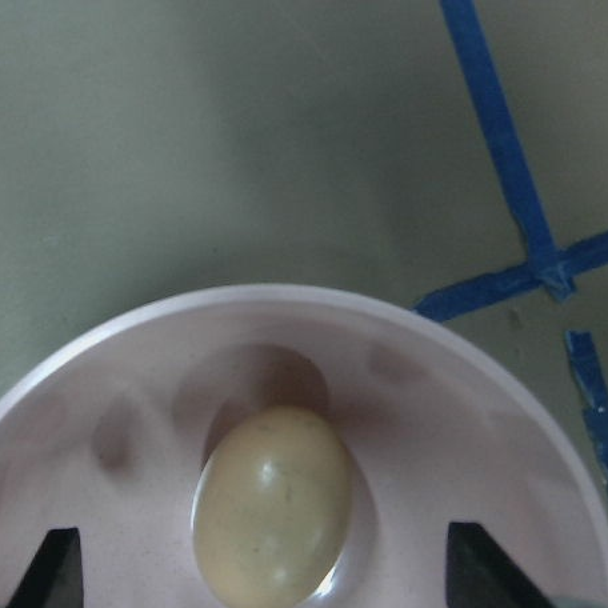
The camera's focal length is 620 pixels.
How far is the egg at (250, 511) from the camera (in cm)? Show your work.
Actual size ~ 4.3 cm
Edges: (192, 511), (350, 511)
Apparent size = 350 - 192 = 158 px
Distance = focal length * actual size / apparent size = 620 * 4.3 / 158 = 16.9 cm
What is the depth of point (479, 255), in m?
0.194
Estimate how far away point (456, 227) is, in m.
0.194
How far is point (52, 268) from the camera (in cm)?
19.4
